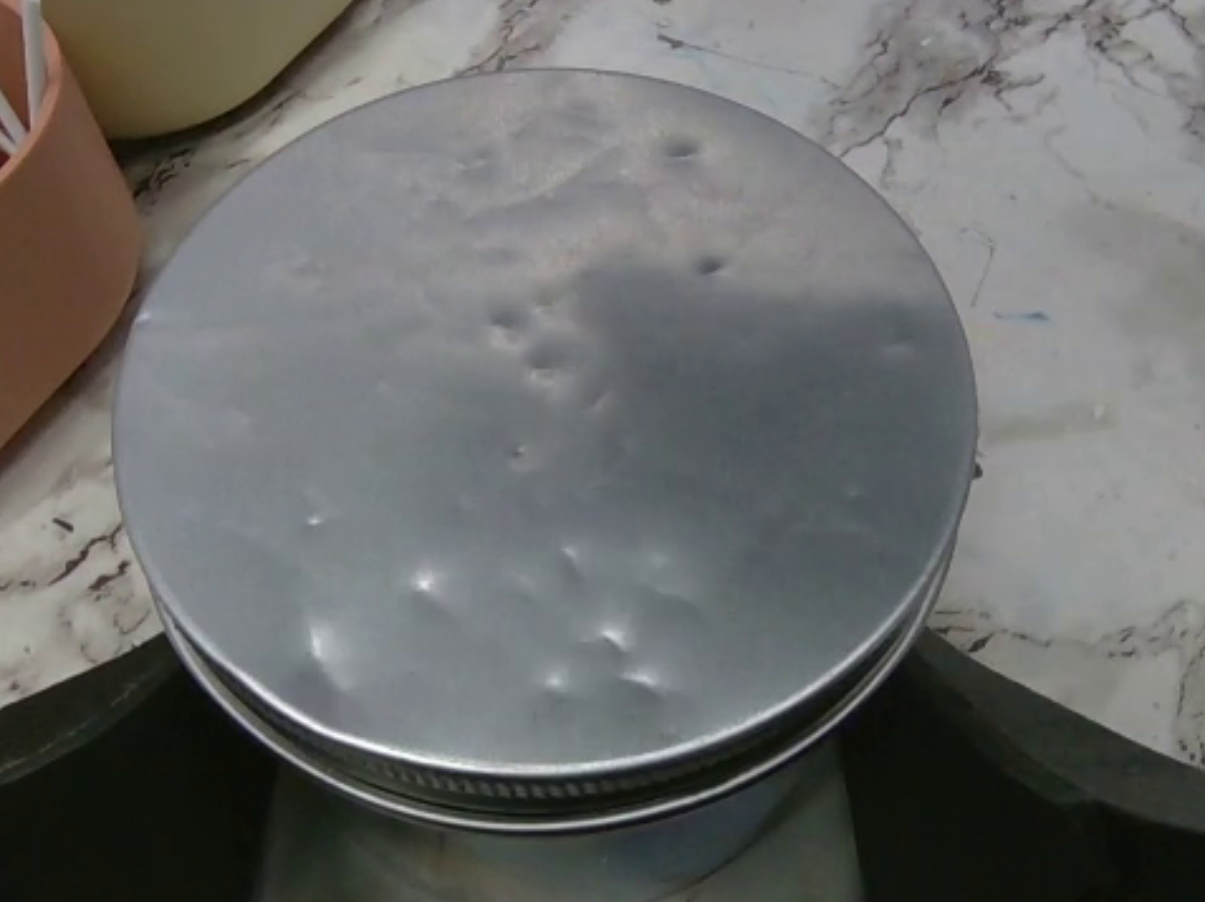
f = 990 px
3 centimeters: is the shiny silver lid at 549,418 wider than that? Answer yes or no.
Yes.

